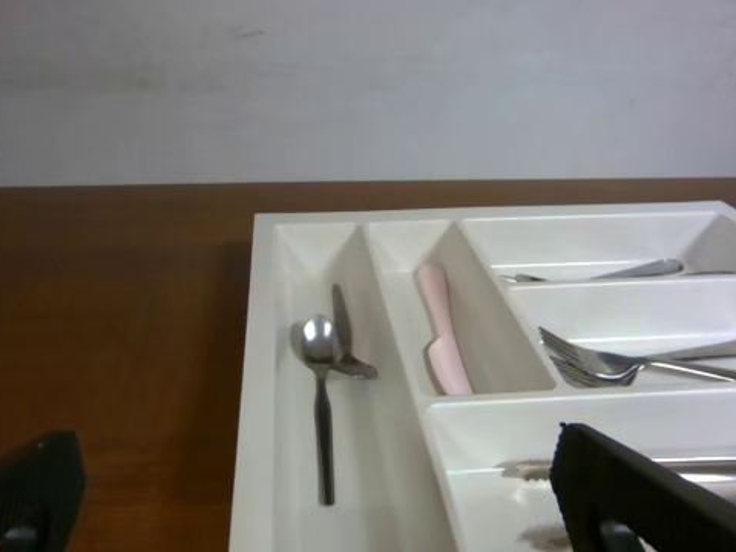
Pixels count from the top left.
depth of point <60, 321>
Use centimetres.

36.8 cm

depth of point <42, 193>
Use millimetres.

553 mm

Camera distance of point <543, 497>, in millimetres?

275 mm

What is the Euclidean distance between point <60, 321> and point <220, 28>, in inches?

13.4 in

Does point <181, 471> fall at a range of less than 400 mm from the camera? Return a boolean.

true

